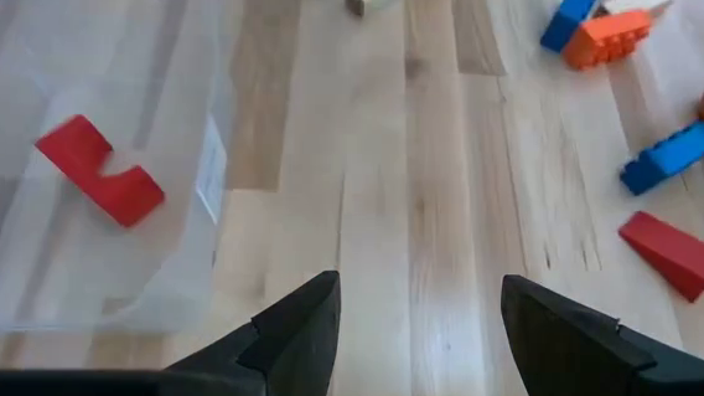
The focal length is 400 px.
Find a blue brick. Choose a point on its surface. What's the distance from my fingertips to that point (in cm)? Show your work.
Where the fingertips would meet: at (426, 290), depth: about 10.9 cm
Blue brick: at (663, 160), depth: about 27.0 cm
Ahead = object depth - fingertip depth = 27.0 - 10.9 = 16.1 cm
Right of the fingertips: about 17.6 cm
Down from the fingertips: about -6.0 cm
Distance = sqrt(ahead^2 + right^2 + down^2) = sqrt(16.1^2 + 17.6^2 + (-6.0)^2) = 24.6 cm
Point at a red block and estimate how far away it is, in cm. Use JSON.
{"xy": [127, 193], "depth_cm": 22.6}
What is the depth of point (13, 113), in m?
0.271
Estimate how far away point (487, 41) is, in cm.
34.4
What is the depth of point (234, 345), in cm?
6.6
